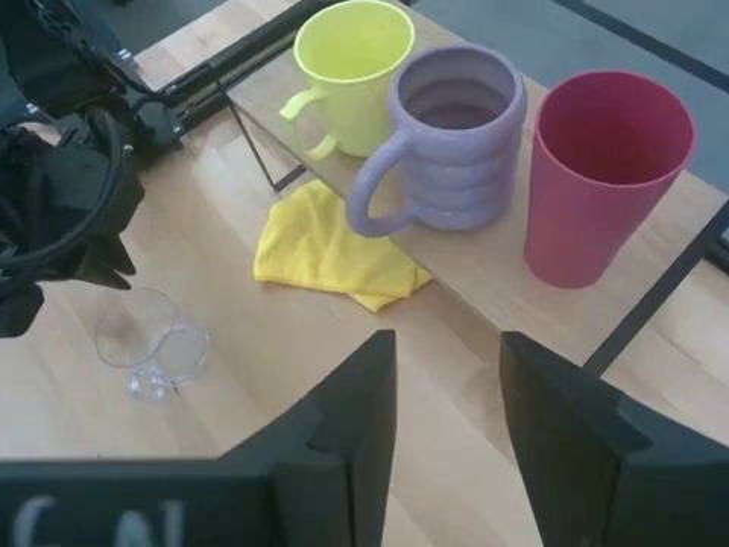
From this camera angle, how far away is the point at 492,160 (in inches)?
11.77

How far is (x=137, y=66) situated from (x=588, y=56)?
1.58 metres

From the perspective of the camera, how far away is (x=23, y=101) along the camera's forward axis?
2.396 feet

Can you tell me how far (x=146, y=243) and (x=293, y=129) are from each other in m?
0.33

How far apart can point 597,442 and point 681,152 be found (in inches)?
8.82

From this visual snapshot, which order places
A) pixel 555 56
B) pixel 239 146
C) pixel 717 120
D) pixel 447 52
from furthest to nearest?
1. pixel 555 56
2. pixel 717 120
3. pixel 239 146
4. pixel 447 52

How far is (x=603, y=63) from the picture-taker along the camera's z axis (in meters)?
1.71

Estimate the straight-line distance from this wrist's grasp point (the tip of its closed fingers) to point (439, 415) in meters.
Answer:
0.37

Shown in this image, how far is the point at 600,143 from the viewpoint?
27.2 centimetres

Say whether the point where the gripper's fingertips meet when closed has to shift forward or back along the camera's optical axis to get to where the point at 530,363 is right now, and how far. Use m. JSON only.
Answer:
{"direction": "back", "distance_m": 0.022}

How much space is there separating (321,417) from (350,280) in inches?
17.72

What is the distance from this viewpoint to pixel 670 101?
0.765 ft

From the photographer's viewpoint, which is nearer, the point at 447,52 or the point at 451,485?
the point at 447,52

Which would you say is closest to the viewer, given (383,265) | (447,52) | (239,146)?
(447,52)

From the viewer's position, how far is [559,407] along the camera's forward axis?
0.07 meters

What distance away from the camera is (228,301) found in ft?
1.80

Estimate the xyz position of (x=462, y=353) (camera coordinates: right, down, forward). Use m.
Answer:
(0.096, 0.077, 0.476)

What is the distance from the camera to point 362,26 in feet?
1.23

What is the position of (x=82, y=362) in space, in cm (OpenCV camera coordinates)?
(-29.1, 9.2, 54.5)

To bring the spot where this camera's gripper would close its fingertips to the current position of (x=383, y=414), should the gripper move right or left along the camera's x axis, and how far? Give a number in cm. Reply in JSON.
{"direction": "left", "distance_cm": 1.9}

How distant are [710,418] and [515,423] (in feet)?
1.39

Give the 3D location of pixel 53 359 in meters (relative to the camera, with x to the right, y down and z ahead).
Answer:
(-0.324, 0.090, 0.552)

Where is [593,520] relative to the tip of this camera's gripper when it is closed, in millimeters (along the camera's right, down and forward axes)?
(9, 15, -43)

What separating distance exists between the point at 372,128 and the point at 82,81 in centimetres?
36.1

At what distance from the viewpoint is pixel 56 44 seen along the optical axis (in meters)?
0.52

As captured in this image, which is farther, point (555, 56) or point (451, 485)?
point (555, 56)

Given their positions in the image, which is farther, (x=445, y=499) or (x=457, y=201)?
(x=445, y=499)
